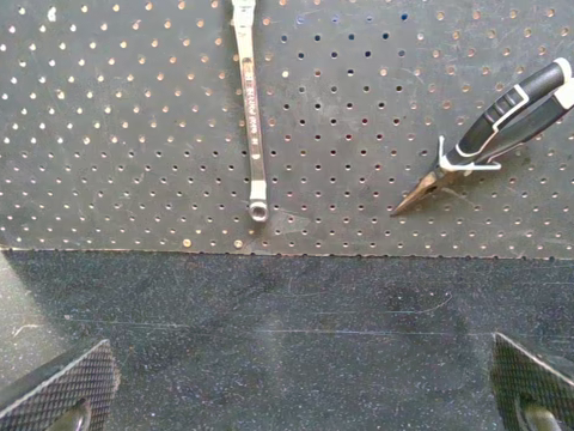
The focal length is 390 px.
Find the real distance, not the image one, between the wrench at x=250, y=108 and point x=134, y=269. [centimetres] 19.3
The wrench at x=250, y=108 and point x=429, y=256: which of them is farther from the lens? point x=429, y=256
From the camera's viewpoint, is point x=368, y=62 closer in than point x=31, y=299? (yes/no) yes
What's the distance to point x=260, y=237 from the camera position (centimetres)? 38.2
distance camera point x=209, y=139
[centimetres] 34.3
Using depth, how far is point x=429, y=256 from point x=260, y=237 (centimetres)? 16.6
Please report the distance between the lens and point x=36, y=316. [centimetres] 33.0
